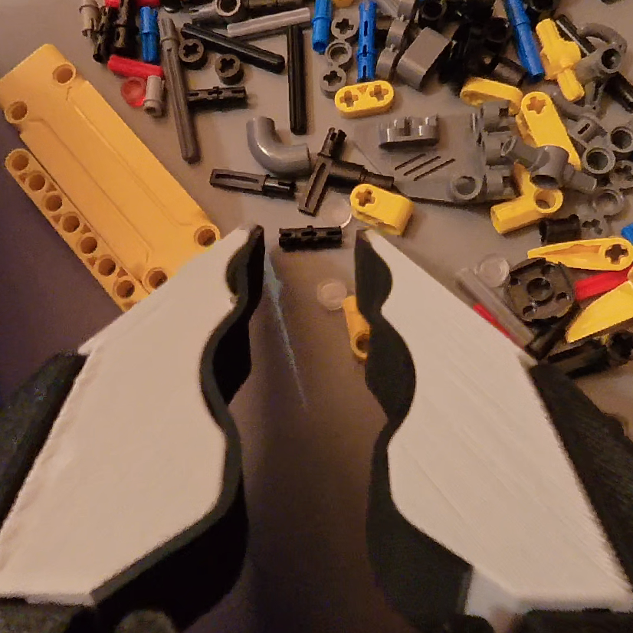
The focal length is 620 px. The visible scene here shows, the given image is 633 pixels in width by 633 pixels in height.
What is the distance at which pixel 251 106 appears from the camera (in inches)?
6.64

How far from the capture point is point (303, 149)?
0.511 ft

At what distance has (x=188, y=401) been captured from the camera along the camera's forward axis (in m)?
0.087

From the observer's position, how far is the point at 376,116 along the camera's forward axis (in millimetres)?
163

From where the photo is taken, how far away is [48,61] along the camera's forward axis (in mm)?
170

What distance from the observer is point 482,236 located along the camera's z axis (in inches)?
6.08

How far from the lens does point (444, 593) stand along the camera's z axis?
7.0 centimetres
